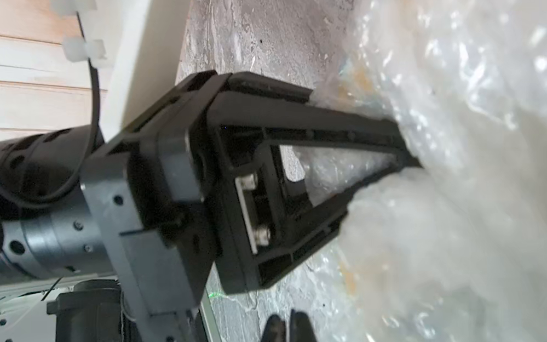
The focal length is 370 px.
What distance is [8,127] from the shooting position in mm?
558

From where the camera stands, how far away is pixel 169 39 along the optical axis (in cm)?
12.8

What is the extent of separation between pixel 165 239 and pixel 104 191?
0.067 ft

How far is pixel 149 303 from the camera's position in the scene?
117 millimetres

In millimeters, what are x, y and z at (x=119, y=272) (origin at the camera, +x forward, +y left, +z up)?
(113, 45, -27)

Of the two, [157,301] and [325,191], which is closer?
[157,301]

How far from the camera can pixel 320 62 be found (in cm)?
23.4

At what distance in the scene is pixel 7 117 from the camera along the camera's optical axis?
1.802ft

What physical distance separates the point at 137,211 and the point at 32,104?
558 millimetres

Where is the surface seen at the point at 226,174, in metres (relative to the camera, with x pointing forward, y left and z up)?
(0.121, 0.015, 0.000)

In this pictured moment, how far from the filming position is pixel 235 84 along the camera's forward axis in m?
0.147

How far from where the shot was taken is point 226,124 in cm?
11.6

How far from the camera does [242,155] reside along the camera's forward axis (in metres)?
0.122

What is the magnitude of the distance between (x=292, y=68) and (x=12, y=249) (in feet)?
0.626

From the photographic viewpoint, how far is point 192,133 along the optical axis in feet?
0.347

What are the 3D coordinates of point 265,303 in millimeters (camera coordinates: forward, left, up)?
(309, 6, -97)

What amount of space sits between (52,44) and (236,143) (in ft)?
1.674

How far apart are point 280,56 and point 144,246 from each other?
207 millimetres

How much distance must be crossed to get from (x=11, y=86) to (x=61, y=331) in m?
0.332
